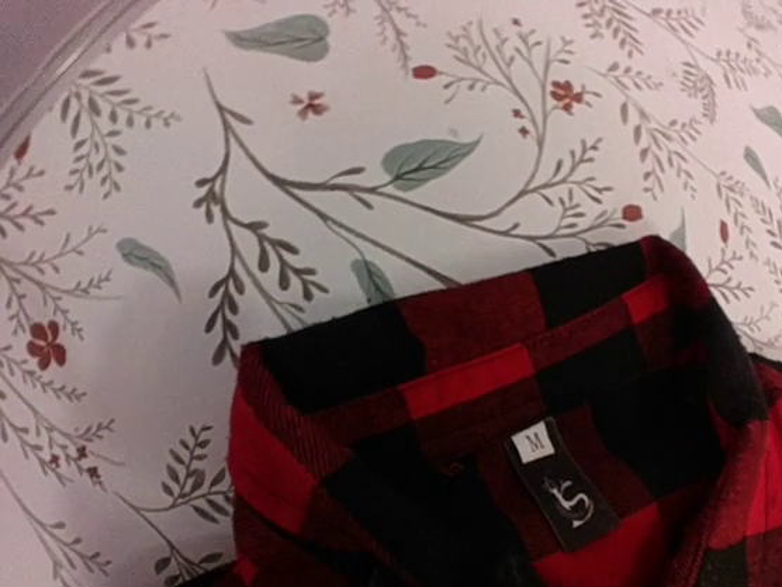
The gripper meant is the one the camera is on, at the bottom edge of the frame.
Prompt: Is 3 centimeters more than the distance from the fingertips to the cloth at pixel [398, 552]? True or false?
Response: true

